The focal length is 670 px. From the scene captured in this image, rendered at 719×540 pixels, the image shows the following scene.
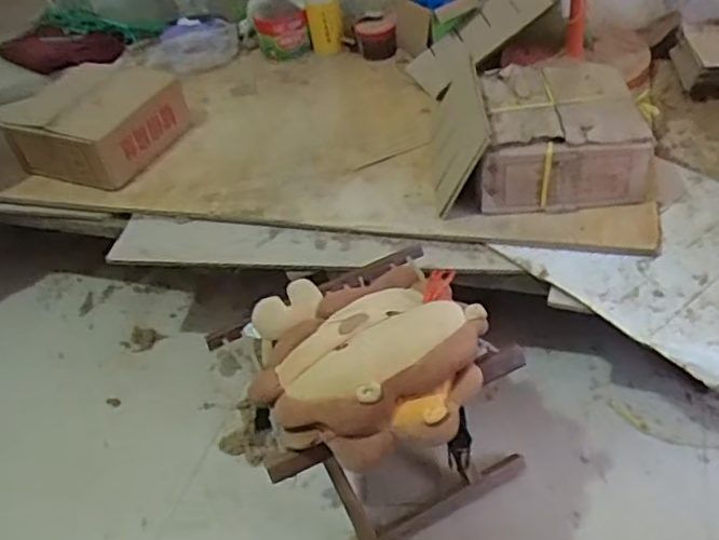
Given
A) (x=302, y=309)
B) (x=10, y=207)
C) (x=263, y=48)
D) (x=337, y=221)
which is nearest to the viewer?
(x=302, y=309)

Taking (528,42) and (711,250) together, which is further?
(528,42)

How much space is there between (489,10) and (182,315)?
0.95 m

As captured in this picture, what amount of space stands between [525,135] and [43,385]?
98.4 centimetres

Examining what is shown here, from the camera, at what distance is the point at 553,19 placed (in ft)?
4.44

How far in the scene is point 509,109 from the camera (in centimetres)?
113.0

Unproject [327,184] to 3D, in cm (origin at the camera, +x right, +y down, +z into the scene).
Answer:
(-6.0, -16.2, 126.4)

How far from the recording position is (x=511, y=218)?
1128mm

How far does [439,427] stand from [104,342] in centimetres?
83.5

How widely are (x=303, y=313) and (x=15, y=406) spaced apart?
2.089 feet

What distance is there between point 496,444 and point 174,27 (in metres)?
1.19

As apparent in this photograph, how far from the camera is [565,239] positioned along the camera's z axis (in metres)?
1.10

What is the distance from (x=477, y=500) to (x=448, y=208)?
477mm

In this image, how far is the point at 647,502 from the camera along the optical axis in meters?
1.00

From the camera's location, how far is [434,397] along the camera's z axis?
79.6cm

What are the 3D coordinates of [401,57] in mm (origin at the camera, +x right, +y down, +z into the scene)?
(93, -474, 1496)

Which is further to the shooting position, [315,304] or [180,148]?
[180,148]

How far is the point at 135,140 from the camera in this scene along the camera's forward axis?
1.28 meters

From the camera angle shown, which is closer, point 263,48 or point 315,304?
point 315,304

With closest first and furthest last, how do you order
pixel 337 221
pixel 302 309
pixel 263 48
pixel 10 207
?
pixel 302 309, pixel 337 221, pixel 10 207, pixel 263 48

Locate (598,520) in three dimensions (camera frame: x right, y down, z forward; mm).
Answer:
(356, 372, 996)

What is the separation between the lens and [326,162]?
1.29 meters

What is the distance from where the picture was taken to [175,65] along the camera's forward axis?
1605 mm
